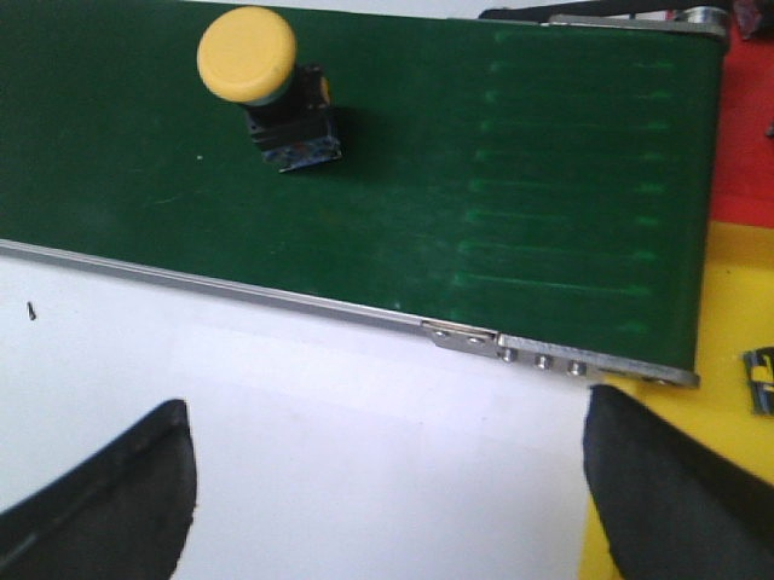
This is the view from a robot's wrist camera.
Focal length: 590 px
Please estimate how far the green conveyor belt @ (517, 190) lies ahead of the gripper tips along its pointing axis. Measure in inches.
approx. 6.5 inches
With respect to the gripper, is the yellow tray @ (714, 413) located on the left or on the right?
right
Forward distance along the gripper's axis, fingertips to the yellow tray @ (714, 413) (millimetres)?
approx. 155 millimetres
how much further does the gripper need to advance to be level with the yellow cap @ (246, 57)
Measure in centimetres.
approx. 13.3 centimetres
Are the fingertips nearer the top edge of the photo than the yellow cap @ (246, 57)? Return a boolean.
false
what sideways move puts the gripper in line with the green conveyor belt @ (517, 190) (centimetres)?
right: 5.6 centimetres
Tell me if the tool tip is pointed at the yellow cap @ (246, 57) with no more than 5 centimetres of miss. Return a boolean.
false
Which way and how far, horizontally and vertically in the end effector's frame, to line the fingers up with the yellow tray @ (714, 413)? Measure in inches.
right: 6.2 inches and down: 3.7 inches
